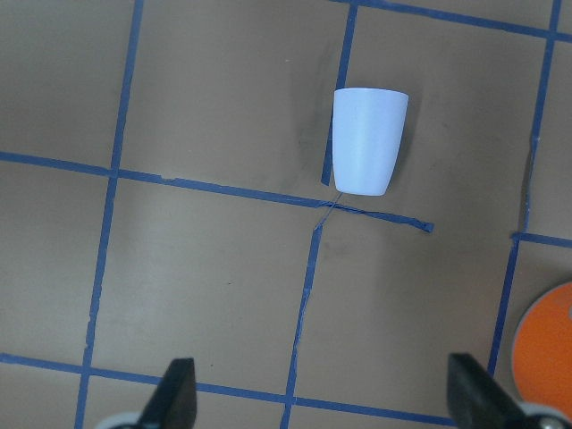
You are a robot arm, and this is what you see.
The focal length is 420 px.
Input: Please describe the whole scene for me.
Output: A pale blue, tapered object lies on a grey-brown surface crossed by a grid of dark blue lines. Part of a round orange object shows at the right edge. Two dark, blurry gripper fingers poke in from the bottom.
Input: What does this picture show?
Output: It shows a robot or hand-held gripper's view of a tiled-looking surface with a light blue object and part of an orange one on it.
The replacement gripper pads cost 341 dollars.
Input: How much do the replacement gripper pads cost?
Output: 341 dollars
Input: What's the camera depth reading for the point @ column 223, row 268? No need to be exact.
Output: 487 mm
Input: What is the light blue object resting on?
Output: It is on a grey-brown surface marked with dark blue lines.
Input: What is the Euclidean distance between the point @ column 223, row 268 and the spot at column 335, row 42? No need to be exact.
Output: 292 mm
